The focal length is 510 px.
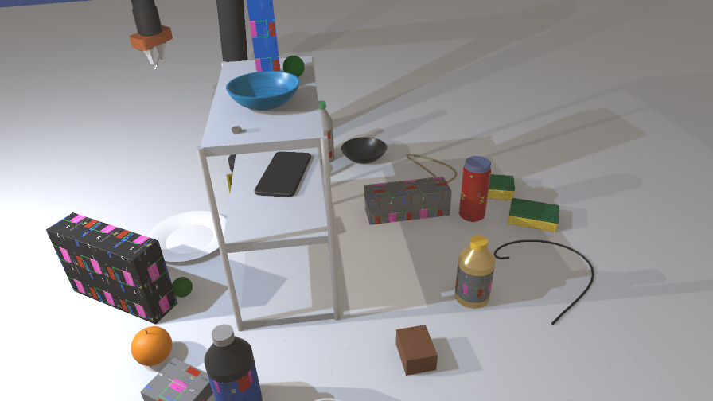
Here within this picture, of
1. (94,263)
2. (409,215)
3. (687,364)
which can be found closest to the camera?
(687,364)

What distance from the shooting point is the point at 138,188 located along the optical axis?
1352mm

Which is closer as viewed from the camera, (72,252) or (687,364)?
(687,364)

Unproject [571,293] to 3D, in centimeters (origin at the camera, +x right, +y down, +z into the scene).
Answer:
(41.5, 17.9, 99.1)

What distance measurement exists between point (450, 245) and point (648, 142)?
77.7 centimetres

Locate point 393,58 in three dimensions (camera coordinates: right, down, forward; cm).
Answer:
(15.5, -59.5, 215.2)

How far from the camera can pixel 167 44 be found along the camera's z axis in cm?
241.3

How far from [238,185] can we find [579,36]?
195.4cm

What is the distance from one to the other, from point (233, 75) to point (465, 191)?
1.816ft

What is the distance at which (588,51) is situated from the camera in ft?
7.071

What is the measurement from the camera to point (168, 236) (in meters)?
1.170

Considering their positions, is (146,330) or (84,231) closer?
(146,330)

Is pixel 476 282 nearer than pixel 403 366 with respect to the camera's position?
No

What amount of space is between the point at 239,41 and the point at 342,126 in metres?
0.505

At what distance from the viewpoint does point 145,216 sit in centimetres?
124.8

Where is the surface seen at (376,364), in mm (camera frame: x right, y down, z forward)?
(34, 276, 866)

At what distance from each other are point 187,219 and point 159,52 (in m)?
0.596

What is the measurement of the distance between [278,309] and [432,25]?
1977 mm

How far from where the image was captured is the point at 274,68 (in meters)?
0.883

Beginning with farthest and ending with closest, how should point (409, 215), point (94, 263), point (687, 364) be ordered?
point (409, 215), point (94, 263), point (687, 364)

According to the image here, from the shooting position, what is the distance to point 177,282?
0.991 m

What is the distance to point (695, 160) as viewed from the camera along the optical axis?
1.391 m

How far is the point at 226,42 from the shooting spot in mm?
1194
